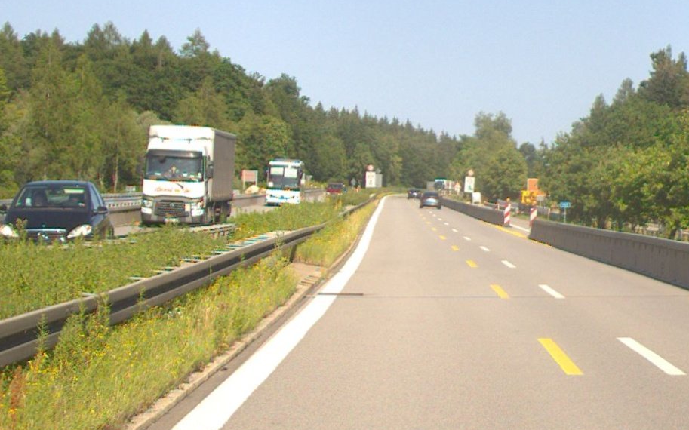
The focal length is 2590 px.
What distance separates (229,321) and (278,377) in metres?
3.27

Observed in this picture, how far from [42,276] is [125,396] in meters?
2.17

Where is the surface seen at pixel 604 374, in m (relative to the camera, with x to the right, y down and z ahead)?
(2.25, 1.37, 22.27)

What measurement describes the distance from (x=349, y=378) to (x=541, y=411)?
3.42 metres

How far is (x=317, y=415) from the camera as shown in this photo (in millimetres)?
18261

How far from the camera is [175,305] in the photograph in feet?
75.5

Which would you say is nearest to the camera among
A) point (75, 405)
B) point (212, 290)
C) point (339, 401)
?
point (75, 405)

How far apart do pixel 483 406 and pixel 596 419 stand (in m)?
1.52

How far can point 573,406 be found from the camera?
747 inches

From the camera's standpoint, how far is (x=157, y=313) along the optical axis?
70.5 ft

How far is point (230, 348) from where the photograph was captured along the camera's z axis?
23.1 m

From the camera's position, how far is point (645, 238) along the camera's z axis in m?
59.3

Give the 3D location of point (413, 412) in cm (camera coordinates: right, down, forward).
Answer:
(50, 140, 1851)

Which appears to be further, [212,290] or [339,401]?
[212,290]

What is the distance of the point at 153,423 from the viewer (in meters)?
16.7

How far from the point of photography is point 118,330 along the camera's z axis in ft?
61.4

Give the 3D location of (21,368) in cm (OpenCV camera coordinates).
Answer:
(-198, 94, 1599)

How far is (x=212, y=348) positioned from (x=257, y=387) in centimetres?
118

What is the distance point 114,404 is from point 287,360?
874 centimetres

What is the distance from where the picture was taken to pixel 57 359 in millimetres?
16883

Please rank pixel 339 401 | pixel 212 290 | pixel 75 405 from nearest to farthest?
pixel 75 405
pixel 339 401
pixel 212 290

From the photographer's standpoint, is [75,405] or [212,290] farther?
[212,290]
